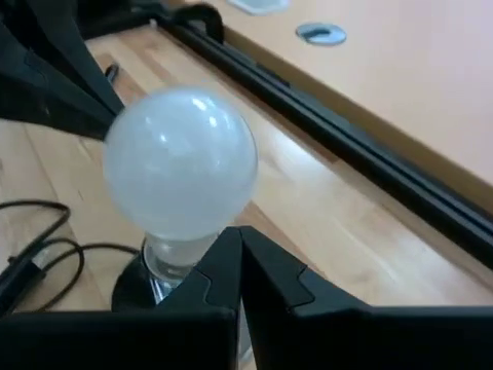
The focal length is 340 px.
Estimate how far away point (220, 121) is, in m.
0.116
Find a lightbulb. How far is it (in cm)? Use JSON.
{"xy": [180, 149], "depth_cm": 10.9}
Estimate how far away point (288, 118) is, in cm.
36.5
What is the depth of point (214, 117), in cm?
11.5
